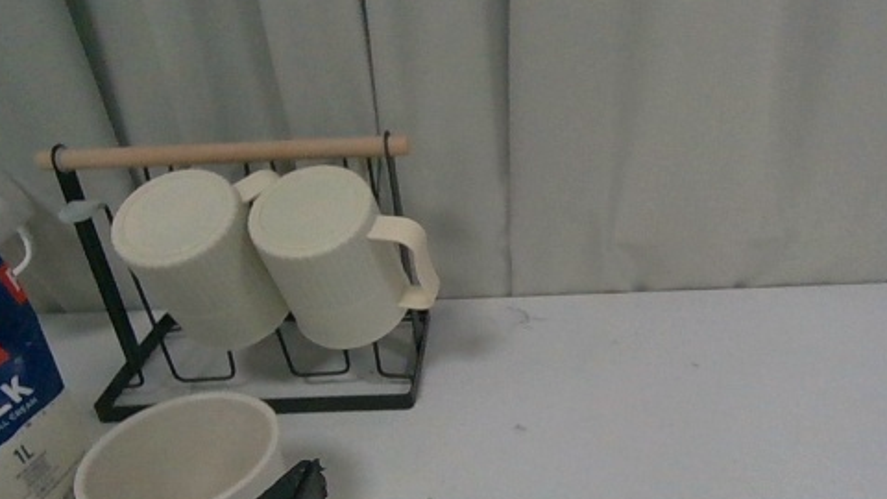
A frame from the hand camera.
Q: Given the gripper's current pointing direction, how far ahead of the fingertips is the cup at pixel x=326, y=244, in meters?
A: 0.301 m
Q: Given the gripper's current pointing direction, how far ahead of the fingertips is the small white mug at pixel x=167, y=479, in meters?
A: 0.217 m
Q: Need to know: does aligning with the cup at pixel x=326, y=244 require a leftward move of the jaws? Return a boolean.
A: True
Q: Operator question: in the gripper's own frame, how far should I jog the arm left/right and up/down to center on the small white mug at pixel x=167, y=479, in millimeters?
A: Left: 208 mm, down: 213 mm
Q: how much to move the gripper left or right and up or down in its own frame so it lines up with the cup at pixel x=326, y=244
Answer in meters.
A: Left: 0.128 m, down: 0.113 m
